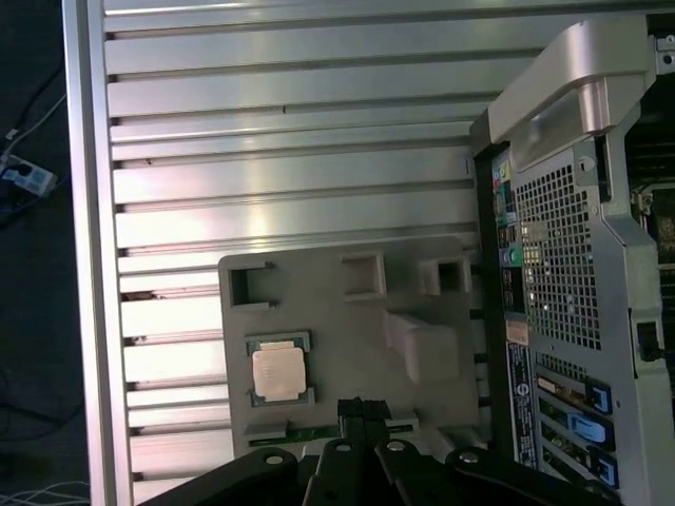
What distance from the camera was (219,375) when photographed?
14.53 inches

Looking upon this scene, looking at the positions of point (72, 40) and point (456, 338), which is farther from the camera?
point (72, 40)

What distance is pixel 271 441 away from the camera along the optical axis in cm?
34.0

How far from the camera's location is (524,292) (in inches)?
12.57

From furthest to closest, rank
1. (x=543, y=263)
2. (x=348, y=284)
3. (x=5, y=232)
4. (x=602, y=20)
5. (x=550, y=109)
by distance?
(x=5, y=232)
(x=348, y=284)
(x=543, y=263)
(x=550, y=109)
(x=602, y=20)

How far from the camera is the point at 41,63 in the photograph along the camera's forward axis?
119.5 cm

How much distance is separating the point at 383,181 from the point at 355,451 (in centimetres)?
29.7

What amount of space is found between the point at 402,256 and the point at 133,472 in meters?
0.306

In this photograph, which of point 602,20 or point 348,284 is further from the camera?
point 348,284

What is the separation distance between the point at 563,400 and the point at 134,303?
0.355 metres

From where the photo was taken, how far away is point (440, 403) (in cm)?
36.7

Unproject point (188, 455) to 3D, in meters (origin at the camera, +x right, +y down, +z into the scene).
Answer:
(-0.132, 0.175, 0.366)

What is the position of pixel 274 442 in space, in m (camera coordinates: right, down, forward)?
(-0.051, 0.151, 0.340)

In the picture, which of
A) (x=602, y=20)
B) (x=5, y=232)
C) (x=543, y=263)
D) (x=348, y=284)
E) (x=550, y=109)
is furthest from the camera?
(x=5, y=232)

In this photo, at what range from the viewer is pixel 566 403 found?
0.948 feet

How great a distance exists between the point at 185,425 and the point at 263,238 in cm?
18.0

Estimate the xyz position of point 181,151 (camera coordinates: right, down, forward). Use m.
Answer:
(-0.140, -0.097, 0.375)

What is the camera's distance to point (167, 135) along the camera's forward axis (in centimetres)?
37.5

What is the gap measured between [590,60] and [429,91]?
18.1 cm

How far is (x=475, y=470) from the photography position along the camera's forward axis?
0.338ft

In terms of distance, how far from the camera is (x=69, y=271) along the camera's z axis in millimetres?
1169

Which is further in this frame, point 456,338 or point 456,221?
point 456,221

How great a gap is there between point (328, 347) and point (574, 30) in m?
0.281
